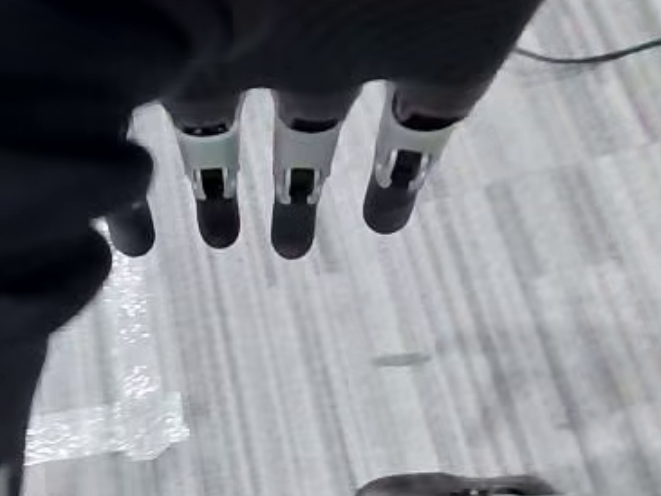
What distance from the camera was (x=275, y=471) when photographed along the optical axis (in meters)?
0.583

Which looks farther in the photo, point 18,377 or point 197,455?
point 197,455

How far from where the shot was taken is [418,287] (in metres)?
0.668

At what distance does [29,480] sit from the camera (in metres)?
0.562

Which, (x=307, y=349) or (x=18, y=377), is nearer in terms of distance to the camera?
(x=18, y=377)

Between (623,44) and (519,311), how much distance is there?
37.3 cm

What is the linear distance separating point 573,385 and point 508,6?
2.044 ft

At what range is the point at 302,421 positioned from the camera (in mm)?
599

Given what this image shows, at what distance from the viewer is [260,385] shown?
0.602 m

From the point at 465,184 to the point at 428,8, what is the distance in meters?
0.635

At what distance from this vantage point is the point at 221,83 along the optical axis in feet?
0.339

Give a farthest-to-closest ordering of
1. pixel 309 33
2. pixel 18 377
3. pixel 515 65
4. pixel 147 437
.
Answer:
pixel 515 65 > pixel 147 437 > pixel 309 33 > pixel 18 377

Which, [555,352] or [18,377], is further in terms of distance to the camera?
[555,352]

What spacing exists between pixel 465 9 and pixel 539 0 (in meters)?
0.016

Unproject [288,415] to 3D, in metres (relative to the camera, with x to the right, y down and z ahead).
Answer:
(-0.044, 0.177, 0.598)

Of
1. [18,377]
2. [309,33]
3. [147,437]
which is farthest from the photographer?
[147,437]

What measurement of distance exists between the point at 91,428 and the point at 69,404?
3.7cm

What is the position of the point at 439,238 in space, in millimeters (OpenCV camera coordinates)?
(117, -8, 689)

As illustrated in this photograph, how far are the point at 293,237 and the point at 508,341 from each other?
0.480 metres

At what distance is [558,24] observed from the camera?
2.685 feet

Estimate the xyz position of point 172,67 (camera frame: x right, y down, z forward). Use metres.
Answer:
(-0.019, -0.022, 0.068)

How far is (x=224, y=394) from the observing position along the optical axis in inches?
23.43

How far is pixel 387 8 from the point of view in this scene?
0.277 feet
